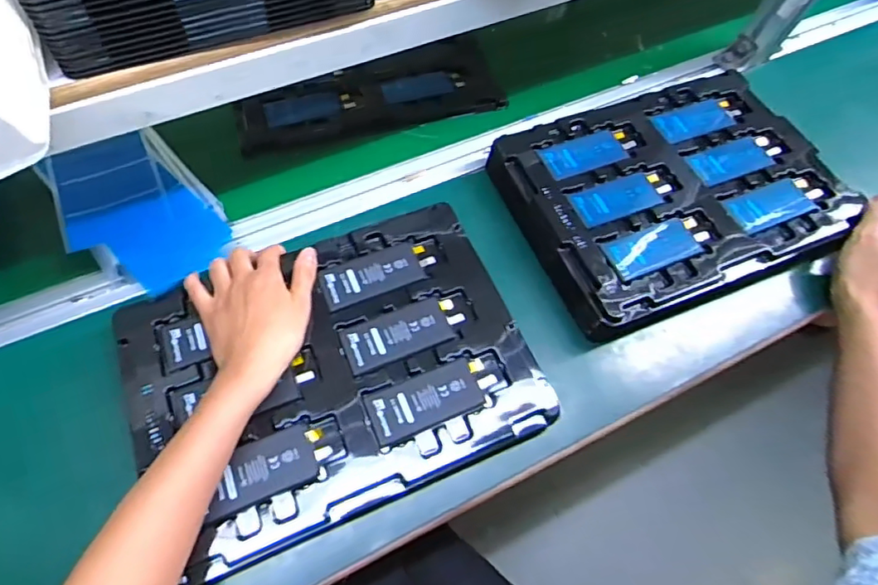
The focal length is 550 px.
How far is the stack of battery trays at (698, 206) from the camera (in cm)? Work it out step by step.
Edges: (532, 252), (807, 139)
True size ≈ 31.7 cm
Size in pixels = √((807 - 532)² + (252 - 139)²) = 297 px
Depth = focal length · true size / size in pixels = 550 · 31.7 / 297 = 58.7 cm
